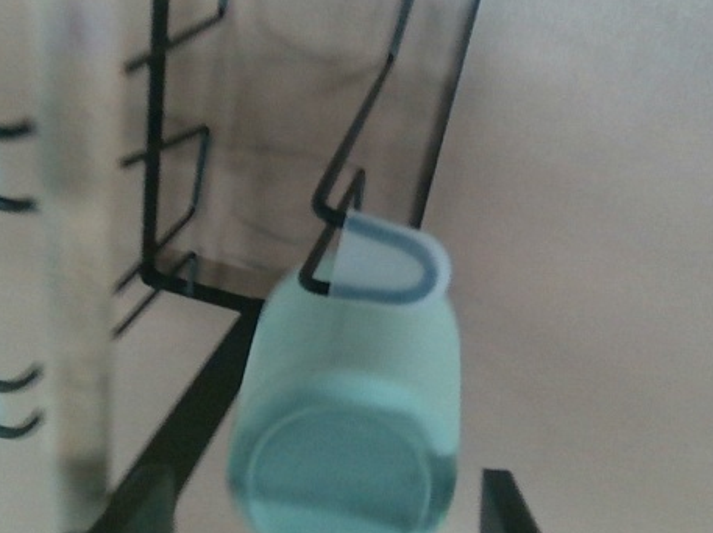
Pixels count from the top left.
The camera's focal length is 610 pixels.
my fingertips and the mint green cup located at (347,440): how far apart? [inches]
About 1.8 in from the mint green cup located at (347,440).
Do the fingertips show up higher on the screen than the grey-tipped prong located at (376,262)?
No.
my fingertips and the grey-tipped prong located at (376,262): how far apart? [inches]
About 2.7 in from the grey-tipped prong located at (376,262).
